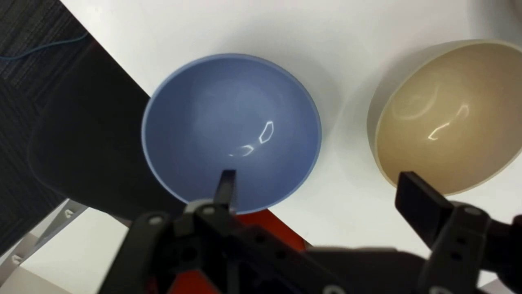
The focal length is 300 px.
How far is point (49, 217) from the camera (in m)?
1.150
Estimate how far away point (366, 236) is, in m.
0.418
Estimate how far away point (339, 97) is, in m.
0.322
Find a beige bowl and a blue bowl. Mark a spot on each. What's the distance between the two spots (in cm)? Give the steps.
Beige bowl: at (456, 114), depth: about 31.3 cm
Blue bowl: at (228, 118), depth: about 31.4 cm
Offset across the image: about 23.8 cm
Depth offset = 31.4 - 31.3 = 0.1 cm
Straight-line distance = sqrt(offset across the image^2 + depth offset^2) = sqrt(23.8^2 + 0.1^2) = 23.8 cm
